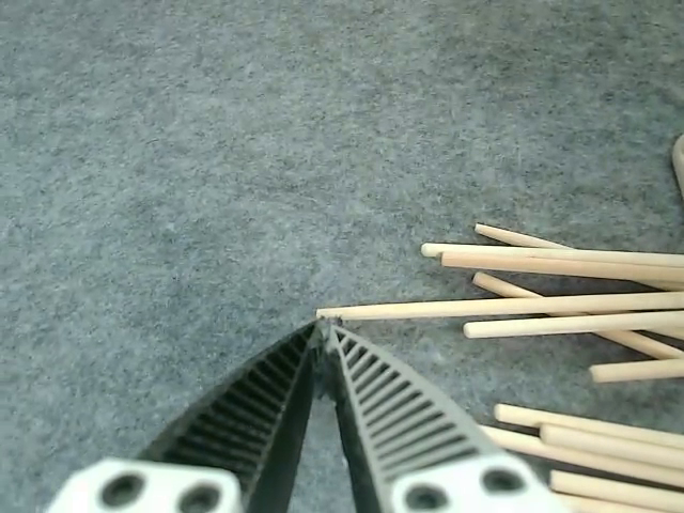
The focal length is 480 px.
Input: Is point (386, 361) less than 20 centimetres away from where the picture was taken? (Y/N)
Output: Y
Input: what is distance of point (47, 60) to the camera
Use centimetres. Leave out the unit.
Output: 28.9
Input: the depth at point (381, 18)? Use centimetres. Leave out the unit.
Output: 26.8
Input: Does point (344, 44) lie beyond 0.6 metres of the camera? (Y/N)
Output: N
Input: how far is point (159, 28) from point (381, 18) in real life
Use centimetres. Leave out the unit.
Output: 13.2
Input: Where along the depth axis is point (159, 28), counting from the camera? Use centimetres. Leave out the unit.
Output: 29.0
